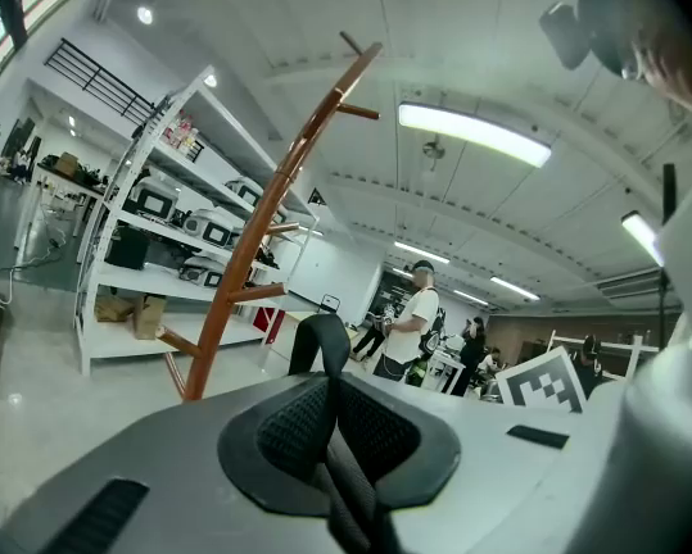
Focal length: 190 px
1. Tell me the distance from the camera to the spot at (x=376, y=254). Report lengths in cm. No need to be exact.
Roughly 554 cm
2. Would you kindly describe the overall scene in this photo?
This is a wide-angle view of a large indoor workspace with white walls and a high ceiling. A brown wooden stand with pegs rises in front of white shelving, and several people are in the background. Dark gripper fingers are visible in the foreground.
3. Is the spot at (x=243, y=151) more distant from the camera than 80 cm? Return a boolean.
True
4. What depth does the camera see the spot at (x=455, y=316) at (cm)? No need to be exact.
Roughly 575 cm
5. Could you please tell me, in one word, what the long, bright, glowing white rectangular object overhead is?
Light
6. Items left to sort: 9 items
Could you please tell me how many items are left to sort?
There are 9 items left to sort.
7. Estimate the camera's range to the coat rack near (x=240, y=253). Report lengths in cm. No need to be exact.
Roughly 24 cm
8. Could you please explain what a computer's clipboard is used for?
A clipboard temporarily holds copied or cut data so that it can be pasted elsewhere.
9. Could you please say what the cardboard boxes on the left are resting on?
The cardboard boxes are resting on the bottom shelf of the white shelving unit.
